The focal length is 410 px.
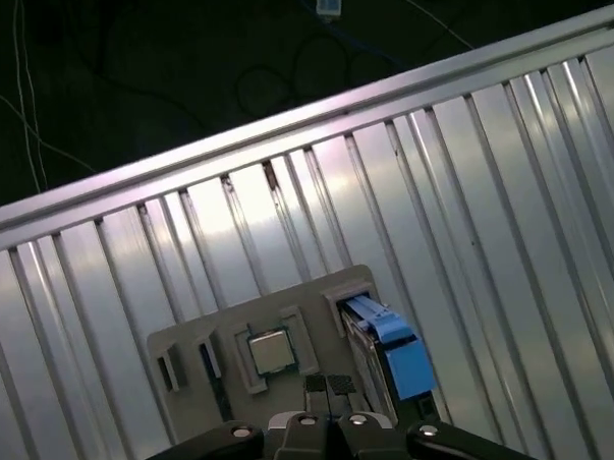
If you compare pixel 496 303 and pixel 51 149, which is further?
pixel 51 149

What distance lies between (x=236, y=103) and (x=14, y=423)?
1017 millimetres

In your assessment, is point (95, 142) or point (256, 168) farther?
point (95, 142)

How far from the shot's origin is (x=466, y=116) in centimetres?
38.4

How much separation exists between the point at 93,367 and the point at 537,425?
16.14 inches

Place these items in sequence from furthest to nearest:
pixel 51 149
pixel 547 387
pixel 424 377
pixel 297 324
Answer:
pixel 51 149 → pixel 547 387 → pixel 297 324 → pixel 424 377

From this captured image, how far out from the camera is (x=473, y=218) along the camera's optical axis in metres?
0.38

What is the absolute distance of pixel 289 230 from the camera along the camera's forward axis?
0.37 metres

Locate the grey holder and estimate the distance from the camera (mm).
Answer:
[197, 344], 326 mm

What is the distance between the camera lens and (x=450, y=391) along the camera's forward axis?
14.51 inches

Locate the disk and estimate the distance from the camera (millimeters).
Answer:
(387, 342), 209 millimeters

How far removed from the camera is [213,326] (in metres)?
0.35

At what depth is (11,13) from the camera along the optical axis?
3.857ft

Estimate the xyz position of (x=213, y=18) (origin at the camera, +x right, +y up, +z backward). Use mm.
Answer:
(-280, 631, -1206)

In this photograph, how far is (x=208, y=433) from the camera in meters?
0.11

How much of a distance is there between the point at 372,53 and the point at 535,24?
53.6 centimetres

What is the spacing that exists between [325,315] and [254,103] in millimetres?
977

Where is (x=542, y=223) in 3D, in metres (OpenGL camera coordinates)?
(0.222, 0.006, -0.383)

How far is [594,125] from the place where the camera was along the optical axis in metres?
0.39
